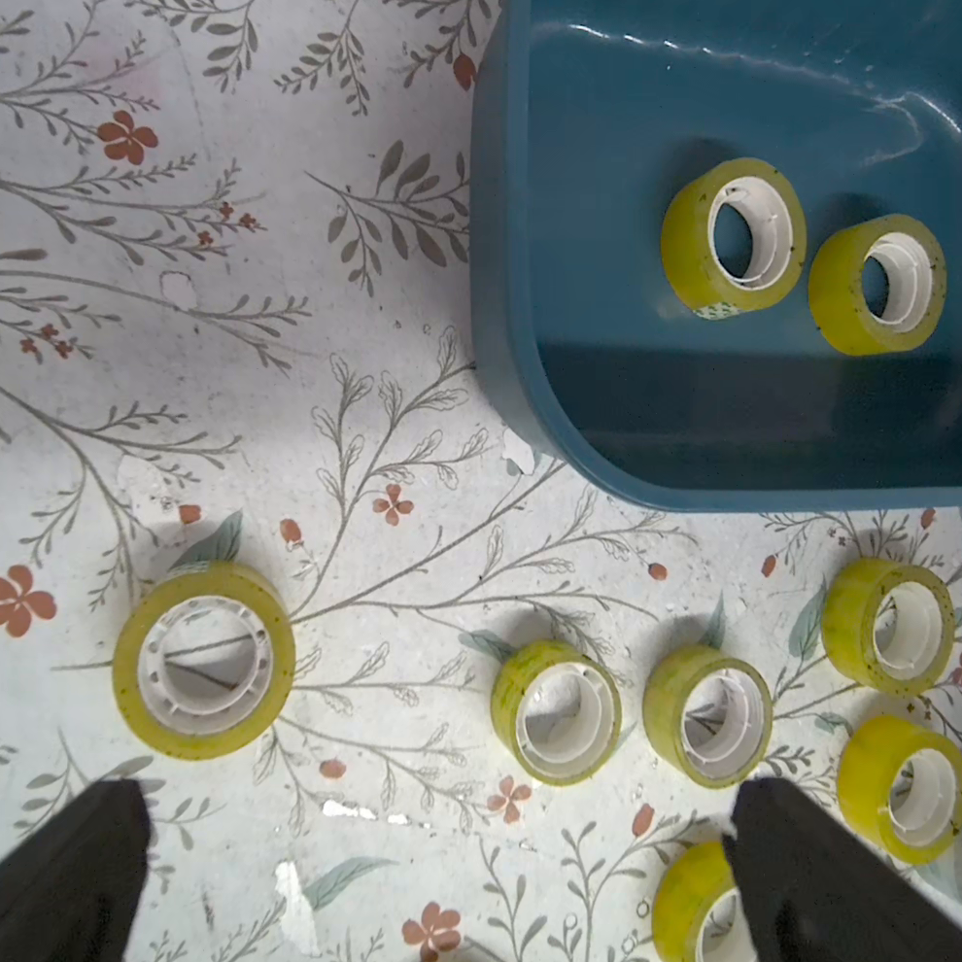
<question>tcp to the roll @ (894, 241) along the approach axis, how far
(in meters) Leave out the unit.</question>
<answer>0.194</answer>
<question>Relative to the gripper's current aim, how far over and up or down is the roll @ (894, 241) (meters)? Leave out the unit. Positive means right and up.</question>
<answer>[+0.168, +0.040]</answer>
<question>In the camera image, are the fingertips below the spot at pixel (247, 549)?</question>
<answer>yes</answer>
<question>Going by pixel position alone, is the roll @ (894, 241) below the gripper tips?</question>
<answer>no</answer>
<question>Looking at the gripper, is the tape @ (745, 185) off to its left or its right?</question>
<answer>right</answer>
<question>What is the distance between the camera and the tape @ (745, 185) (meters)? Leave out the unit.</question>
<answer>0.228</answer>
